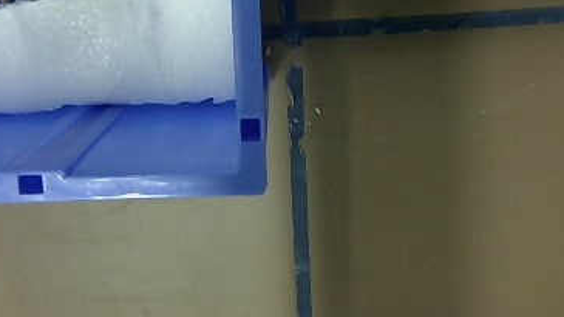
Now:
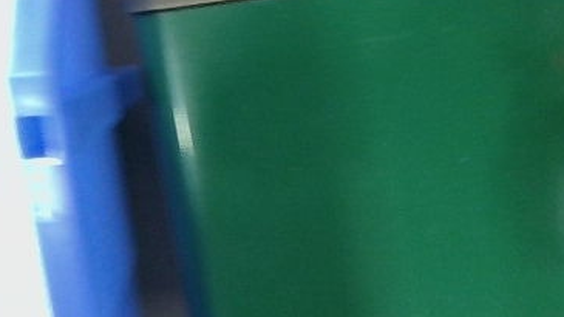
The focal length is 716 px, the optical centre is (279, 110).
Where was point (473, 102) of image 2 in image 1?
out of view
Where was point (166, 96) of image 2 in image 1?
out of view
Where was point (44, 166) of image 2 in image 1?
out of view
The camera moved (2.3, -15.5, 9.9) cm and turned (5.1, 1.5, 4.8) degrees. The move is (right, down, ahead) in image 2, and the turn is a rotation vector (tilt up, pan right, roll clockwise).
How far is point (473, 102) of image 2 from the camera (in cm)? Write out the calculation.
Match in image 1: out of view, so can't triangulate
Estimated depth ≈ 25.0 cm
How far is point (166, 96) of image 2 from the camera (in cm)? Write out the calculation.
Match in image 1: out of view, so can't triangulate
Estimated depth ≈ 24.6 cm
